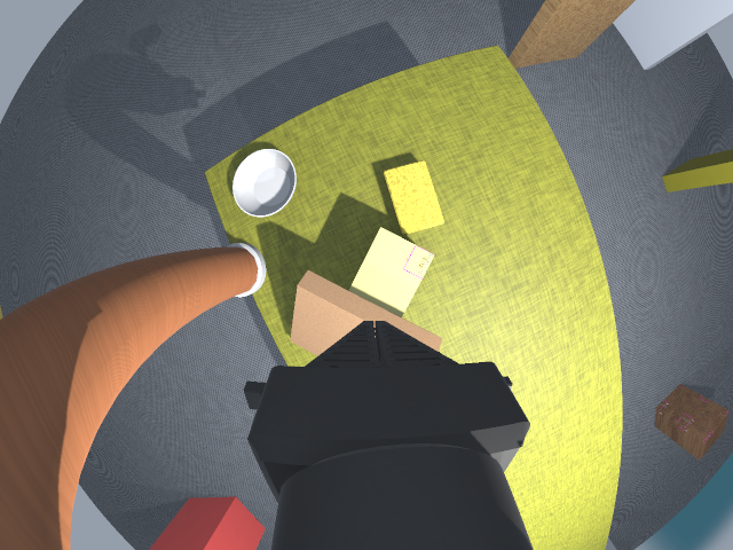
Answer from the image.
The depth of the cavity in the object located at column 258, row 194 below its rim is 1.4 inches.
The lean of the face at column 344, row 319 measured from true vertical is 46 degrees.
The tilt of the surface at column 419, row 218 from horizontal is 0 degrees.
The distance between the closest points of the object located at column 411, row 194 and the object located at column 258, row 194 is 5.0 inches.
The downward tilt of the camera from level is 83 degrees.
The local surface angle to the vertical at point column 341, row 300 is 46 degrees.
